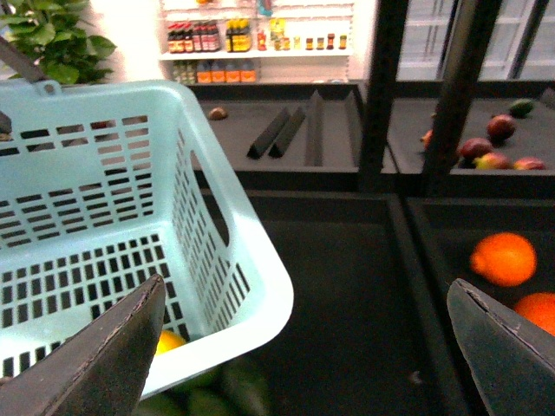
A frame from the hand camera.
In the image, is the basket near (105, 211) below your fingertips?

no

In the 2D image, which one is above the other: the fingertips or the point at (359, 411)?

the fingertips

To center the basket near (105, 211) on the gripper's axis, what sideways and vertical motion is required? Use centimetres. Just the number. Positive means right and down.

-22.8, 14.8

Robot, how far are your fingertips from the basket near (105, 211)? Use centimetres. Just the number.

40.5

